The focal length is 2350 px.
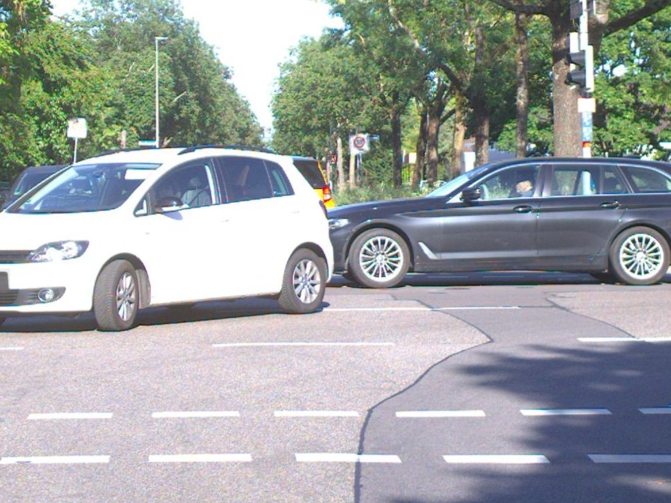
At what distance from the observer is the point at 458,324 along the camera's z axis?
67.6 ft

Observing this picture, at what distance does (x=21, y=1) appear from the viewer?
179 ft

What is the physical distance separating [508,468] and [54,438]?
257 cm

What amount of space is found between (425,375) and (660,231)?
1111cm

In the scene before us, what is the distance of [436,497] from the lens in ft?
34.2

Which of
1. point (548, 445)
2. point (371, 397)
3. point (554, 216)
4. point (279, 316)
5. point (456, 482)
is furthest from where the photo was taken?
point (554, 216)

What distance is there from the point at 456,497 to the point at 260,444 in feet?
6.19

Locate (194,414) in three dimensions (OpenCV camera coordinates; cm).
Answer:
(-80, 93, 1345)

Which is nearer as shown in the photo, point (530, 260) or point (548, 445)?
point (548, 445)

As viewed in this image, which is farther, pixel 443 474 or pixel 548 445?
pixel 548 445

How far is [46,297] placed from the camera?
2015 cm

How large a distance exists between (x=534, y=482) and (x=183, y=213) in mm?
10241

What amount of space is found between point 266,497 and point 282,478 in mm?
794

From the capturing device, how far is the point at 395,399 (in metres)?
14.4

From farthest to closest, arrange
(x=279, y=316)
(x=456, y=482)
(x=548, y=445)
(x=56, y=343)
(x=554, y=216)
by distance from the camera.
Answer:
(x=554, y=216), (x=279, y=316), (x=56, y=343), (x=548, y=445), (x=456, y=482)

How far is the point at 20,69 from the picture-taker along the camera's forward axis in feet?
181

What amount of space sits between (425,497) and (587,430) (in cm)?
259

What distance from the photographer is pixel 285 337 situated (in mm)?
19345

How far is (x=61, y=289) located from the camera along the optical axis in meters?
20.0

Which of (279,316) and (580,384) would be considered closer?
(580,384)

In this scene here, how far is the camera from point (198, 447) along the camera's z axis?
12.1 metres

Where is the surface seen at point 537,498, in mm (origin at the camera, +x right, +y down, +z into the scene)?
(884, 1076, 10344)

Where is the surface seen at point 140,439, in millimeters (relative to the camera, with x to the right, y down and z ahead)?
(-1020, 976, 12300)
